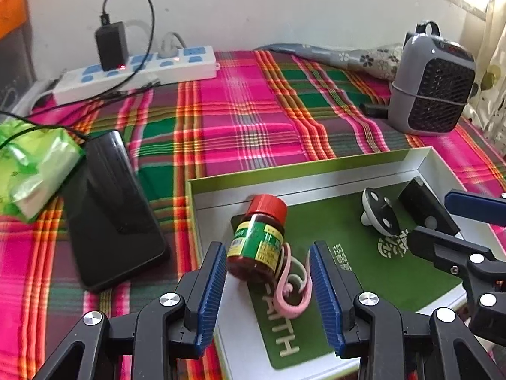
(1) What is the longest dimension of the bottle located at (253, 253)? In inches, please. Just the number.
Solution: 2.3
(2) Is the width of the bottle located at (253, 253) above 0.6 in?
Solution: yes
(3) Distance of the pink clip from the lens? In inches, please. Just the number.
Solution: 5.9
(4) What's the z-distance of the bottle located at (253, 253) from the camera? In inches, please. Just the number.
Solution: 5.8
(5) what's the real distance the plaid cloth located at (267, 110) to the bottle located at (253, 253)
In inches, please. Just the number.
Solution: 7.9
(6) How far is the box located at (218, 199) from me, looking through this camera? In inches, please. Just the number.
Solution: 7.7
